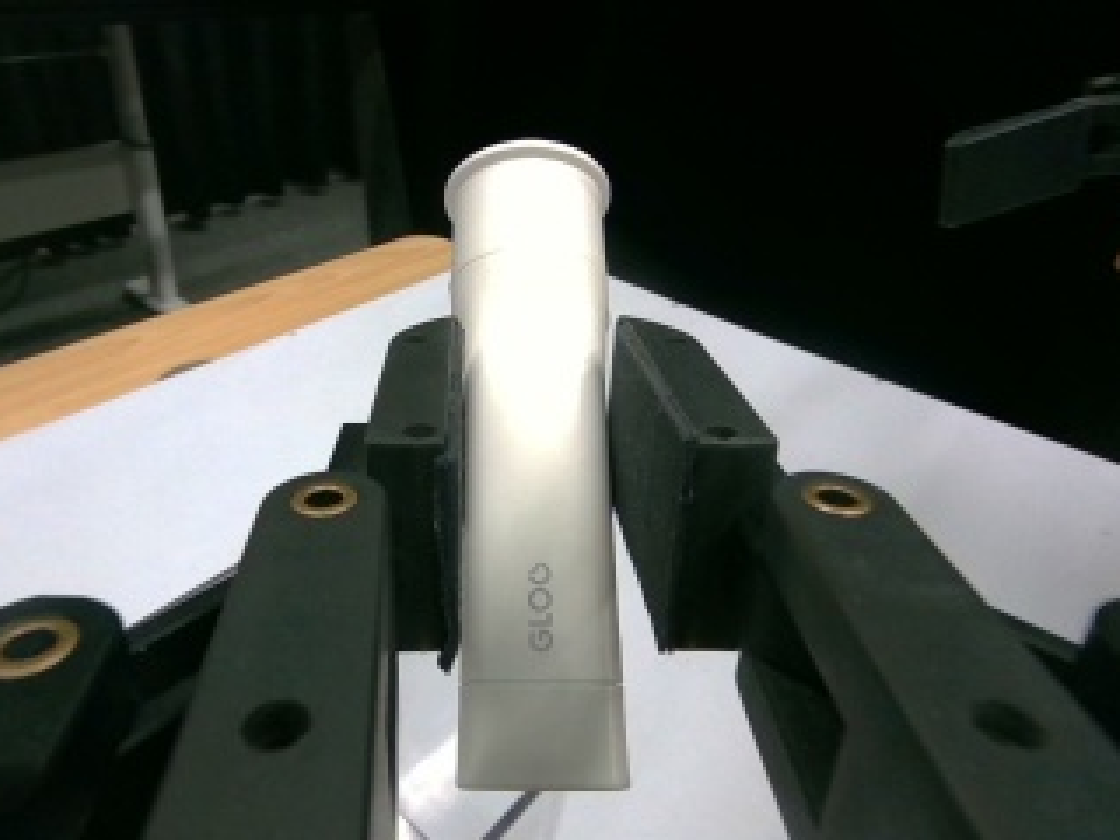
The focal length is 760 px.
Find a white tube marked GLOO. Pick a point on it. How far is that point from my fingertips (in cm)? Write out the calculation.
Where the fingertips would meet: pixel (554, 433), depth ≈ 11.2 cm
White tube marked GLOO: pixel (533, 404), depth ≈ 9.8 cm
Ahead = object depth - fingertip depth = 9.8 - 11.2 = -1.4 cm
Right of the fingertips ≈ -0.4 cm
Down from the fingertips ≈ -0.4 cm
Total distance = √(ahead² + right² + down²) = √((-1.4)² + (-0.4)² + (-0.4)²) = 1.5 cm
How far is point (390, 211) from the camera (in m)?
1.51
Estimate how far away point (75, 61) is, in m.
1.84
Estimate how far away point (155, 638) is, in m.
0.07
